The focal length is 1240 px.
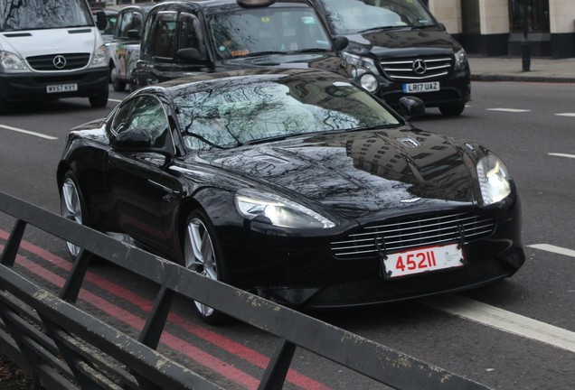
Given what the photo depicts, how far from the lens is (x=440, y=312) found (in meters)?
7.04

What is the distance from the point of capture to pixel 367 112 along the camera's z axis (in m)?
8.46

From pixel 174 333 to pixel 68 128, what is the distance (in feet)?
44.3

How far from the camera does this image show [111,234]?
8.84 m

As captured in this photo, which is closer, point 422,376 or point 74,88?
point 422,376

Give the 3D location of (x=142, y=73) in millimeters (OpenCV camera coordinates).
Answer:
(-1950, -1634, 16688)

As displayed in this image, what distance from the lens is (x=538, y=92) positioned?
2228cm

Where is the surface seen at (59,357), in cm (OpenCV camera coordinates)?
(-100, 71, 545)

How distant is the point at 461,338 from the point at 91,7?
26912 mm

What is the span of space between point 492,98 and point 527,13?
12174 millimetres

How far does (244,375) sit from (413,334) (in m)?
1.08

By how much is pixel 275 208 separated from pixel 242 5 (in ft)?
30.0

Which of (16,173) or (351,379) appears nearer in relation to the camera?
(351,379)

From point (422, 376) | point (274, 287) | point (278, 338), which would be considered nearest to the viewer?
point (422, 376)

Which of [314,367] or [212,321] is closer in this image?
[314,367]

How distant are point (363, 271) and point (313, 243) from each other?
0.31 meters

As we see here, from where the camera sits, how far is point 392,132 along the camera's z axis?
8.04m

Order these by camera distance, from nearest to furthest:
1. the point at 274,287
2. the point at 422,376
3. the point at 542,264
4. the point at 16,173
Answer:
the point at 422,376 → the point at 274,287 → the point at 542,264 → the point at 16,173

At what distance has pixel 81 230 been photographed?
516 centimetres

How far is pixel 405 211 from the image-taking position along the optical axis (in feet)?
21.9

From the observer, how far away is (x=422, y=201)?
678 centimetres

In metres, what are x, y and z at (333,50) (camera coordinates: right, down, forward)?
(0.57, -1.80, 15.41)

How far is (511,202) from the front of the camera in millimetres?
7230
